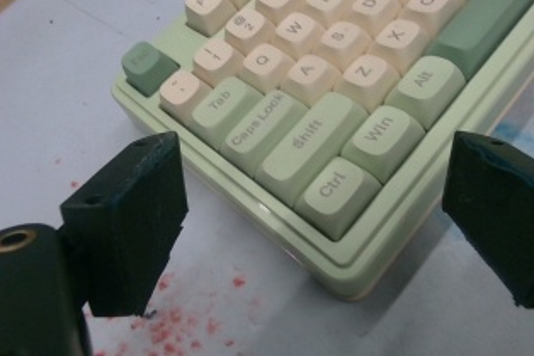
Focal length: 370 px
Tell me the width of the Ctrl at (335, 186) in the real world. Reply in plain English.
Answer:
21 millimeters, roughly.
